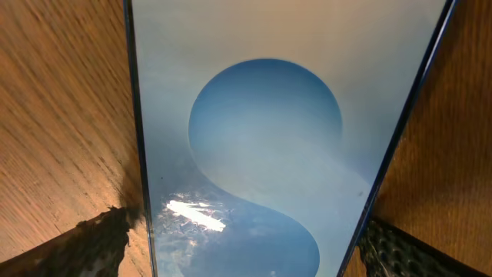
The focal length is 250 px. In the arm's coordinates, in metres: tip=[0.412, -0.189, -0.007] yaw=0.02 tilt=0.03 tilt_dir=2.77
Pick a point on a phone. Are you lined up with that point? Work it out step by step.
Phone: at (277, 81)
Where the gripper would land: (243, 227)
Error right in the image ≈ 0.009 m
Error up in the image ≈ 0.056 m
Image right, in the arm's axes = (cos(yaw), sin(yaw)) = (cos(0.02), sin(0.02)) = (1.000, 0.020)
Image up, in the arm's axes = (-sin(yaw), cos(yaw)) = (-0.020, 1.000)
Move = error right * image right + error up * image up = 0.009 * (1.000, 0.020) + 0.056 * (-0.020, 1.000) = (0.008, 0.056) m
Target = tip + move = (0.412, -0.189) + (0.008, 0.056) = (0.420, -0.133) m
Length of the move = sqrt(0.008^2 + 0.056^2) = 0.057 m
Lined up (within 0.02 m)? 0.057 >= 0.02, so no
